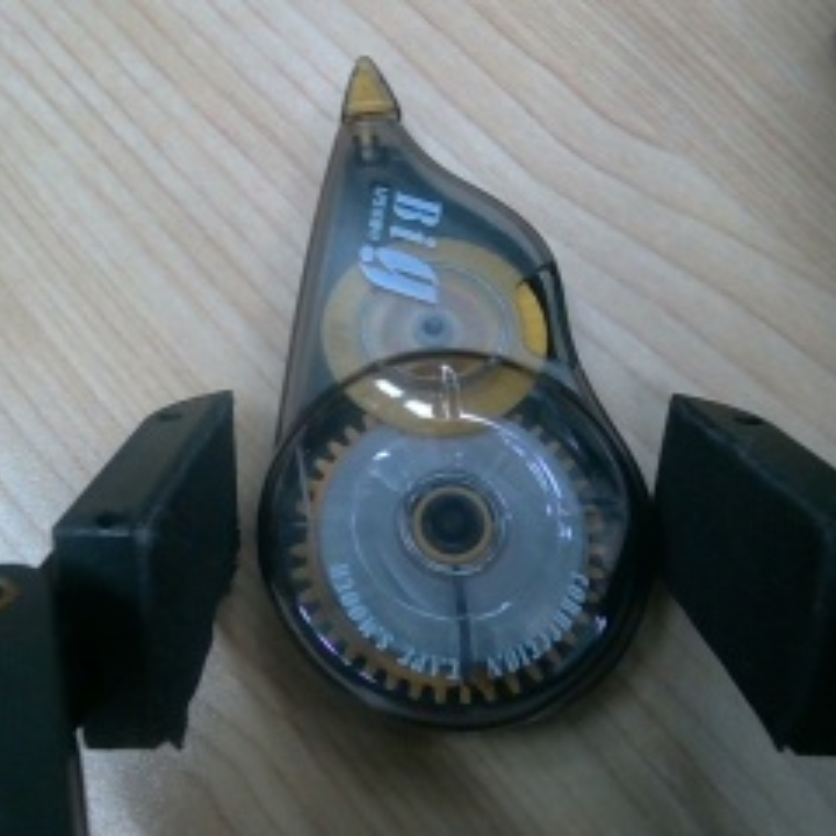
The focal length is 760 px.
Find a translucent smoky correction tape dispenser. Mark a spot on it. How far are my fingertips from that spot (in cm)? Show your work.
Where the fingertips would meet: at (431, 461), depth ≈ 11.2 cm
Translucent smoky correction tape dispenser: at (458, 562), depth ≈ 8.2 cm
Ahead = object depth − fingertip depth = 8.2 − 11.2 = -3.0 cm
Right of the fingertips ≈ 0.0 cm
Down from the fingertips ≈ 0.9 cm
Straight-line distance = √(ahead² + right² + down²) = √((-3.0)² + 0.0² + 0.9²) = 3.1 cm
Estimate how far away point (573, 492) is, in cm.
8.3
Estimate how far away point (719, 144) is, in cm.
13.2
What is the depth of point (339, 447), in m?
0.08
